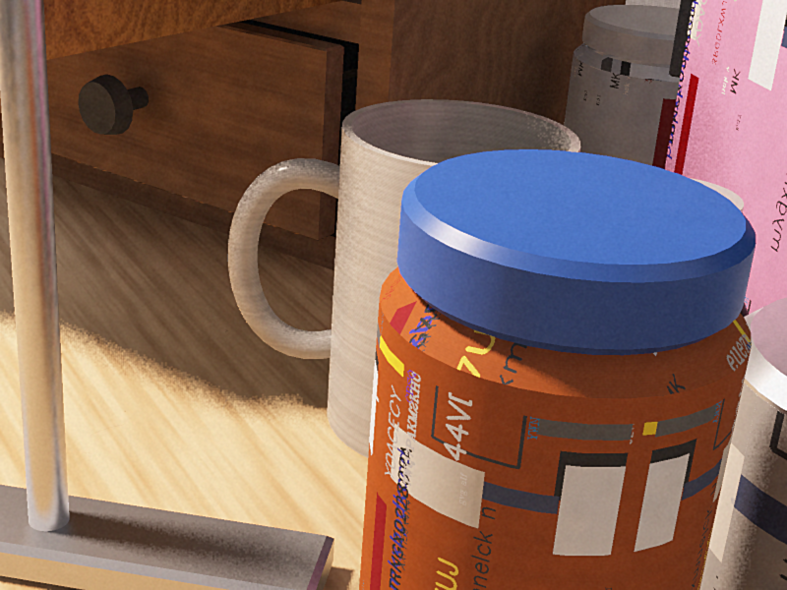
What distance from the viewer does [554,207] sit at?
199 mm

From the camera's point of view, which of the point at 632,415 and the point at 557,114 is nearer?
the point at 632,415

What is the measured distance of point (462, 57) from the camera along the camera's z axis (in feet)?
1.801

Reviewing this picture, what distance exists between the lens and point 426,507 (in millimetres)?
201

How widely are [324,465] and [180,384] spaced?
7.4 cm

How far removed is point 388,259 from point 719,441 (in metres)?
0.191

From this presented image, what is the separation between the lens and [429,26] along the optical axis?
51.8cm

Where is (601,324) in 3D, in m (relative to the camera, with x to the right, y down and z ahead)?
(0.031, 0.004, 0.180)

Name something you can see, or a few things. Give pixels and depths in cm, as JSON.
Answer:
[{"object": "jar", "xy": [554, 377], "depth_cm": 18.4}]

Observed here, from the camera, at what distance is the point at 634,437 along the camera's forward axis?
187mm

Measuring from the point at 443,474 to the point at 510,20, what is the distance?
414mm

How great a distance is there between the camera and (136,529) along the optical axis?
0.345m

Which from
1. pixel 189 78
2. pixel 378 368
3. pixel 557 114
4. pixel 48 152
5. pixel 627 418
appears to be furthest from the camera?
pixel 557 114

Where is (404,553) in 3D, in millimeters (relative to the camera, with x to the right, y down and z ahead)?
(2, 44, 209)

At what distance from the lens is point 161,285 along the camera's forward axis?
0.526 metres

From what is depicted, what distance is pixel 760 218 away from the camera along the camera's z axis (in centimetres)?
36.6

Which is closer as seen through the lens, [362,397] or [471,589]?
[471,589]

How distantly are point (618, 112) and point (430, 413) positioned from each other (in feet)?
1.301
